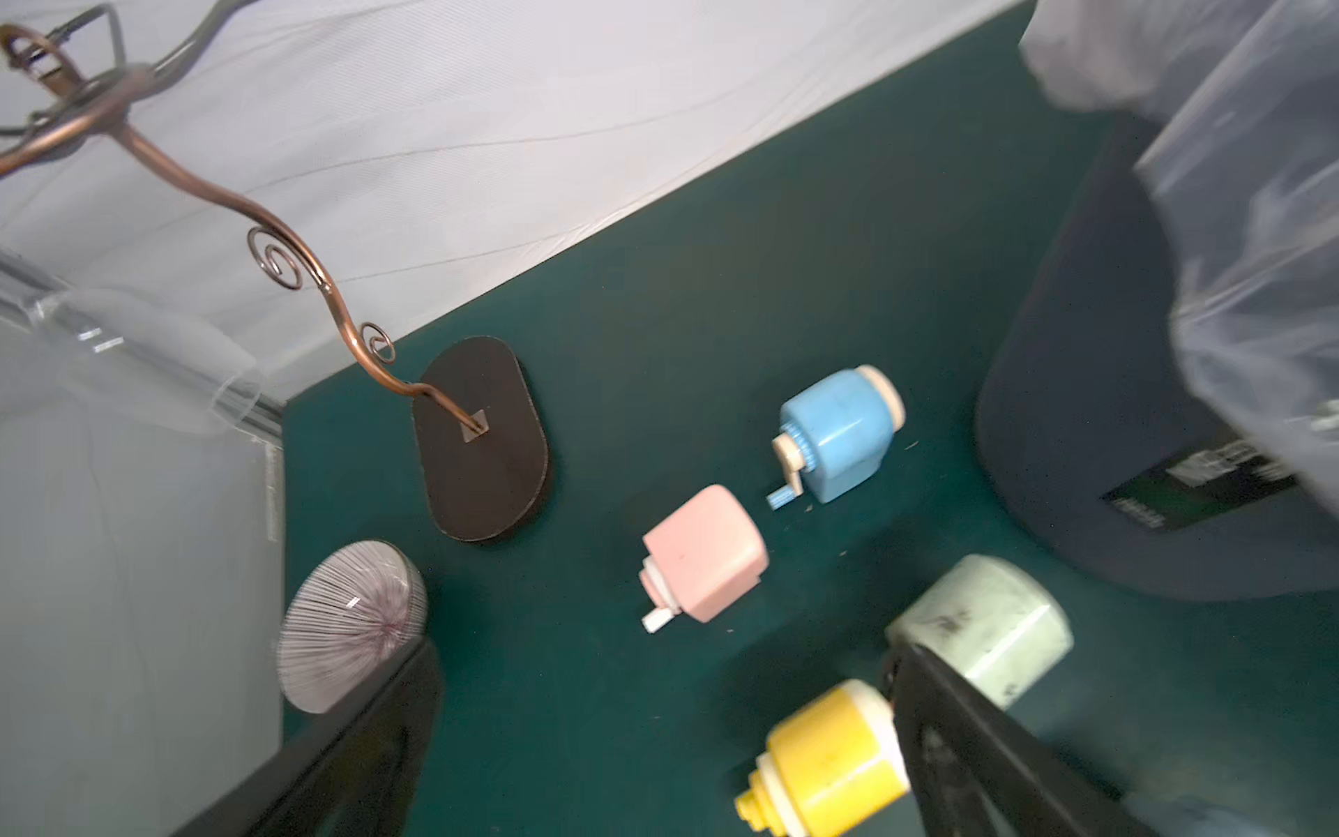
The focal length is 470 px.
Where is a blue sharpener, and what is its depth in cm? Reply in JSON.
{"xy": [841, 436], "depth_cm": 30.2}
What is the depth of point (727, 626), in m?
0.339
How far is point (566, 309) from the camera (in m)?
0.516
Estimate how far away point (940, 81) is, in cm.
53.3
